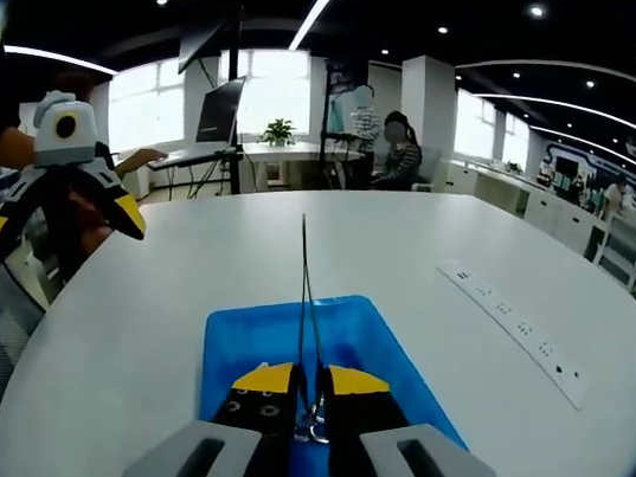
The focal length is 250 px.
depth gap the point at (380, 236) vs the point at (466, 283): 13 cm.
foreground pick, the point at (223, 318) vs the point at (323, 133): The point at (223, 318).
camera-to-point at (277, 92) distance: 368 cm.
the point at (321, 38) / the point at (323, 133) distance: 292 cm.
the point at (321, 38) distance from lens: 315 cm.
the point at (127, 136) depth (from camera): 321 cm.
